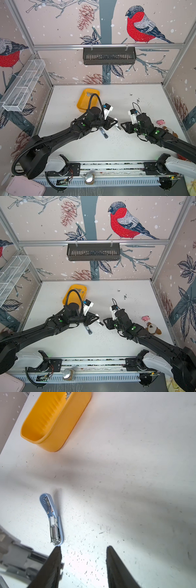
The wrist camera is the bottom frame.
What's the distance to the light-blue stapler at x=53, y=523 from the camera position? Round it.
0.24 meters
what depth is the surface at x=126, y=515 at
Round it.
0.20 meters
does the camera sit more than 0.5 meters from the surface at x=86, y=494
True or false?
false
From where this photo was taken, how far away is the surface at x=158, y=450? Round it.
0.22 meters
I'm trying to figure out if the surface at x=124, y=517 or the surface at x=88, y=492 is closer to the camera. Which?
the surface at x=124, y=517
